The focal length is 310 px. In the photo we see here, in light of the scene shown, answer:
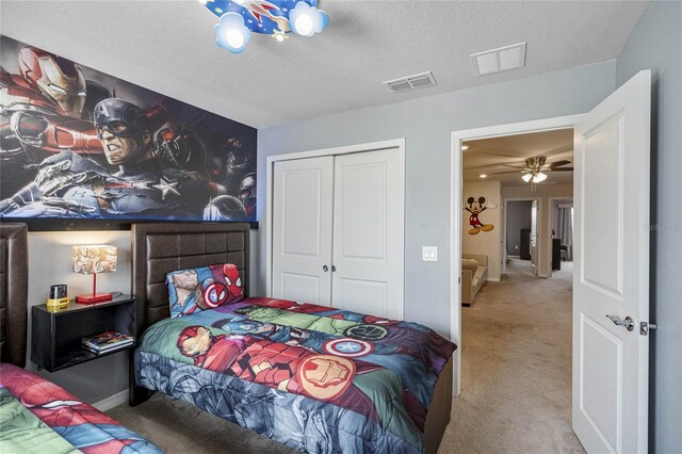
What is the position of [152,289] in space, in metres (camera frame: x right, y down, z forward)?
(-1.52, 0.50, 2.51)

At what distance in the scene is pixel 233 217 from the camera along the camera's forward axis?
3492 millimetres

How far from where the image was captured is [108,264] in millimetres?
2143

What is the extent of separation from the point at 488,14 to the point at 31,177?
2.97 m

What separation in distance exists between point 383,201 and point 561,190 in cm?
749

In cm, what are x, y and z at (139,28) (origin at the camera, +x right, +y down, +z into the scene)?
(-120, -118, 184)

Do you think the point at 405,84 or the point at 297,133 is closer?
the point at 405,84

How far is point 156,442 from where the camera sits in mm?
2008

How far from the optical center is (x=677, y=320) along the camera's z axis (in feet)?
4.33

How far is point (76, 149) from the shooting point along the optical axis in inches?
87.8

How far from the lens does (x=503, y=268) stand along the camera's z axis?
357 inches

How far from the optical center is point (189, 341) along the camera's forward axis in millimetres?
2076

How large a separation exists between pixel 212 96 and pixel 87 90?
89cm

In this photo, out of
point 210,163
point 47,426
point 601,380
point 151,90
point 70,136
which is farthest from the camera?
point 210,163

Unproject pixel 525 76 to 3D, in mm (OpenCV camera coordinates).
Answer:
(1405, -1146, 2361)

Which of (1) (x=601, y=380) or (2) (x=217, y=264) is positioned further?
(2) (x=217, y=264)

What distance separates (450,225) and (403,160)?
726mm

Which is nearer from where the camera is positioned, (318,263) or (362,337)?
(362,337)

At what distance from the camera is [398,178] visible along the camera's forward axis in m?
2.92

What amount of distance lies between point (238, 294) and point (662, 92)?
10.4ft

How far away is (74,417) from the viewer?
1.27 meters

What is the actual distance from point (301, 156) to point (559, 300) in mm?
5626

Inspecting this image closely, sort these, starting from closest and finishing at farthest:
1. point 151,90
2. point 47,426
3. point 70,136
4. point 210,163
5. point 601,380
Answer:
1. point 47,426
2. point 601,380
3. point 70,136
4. point 151,90
5. point 210,163
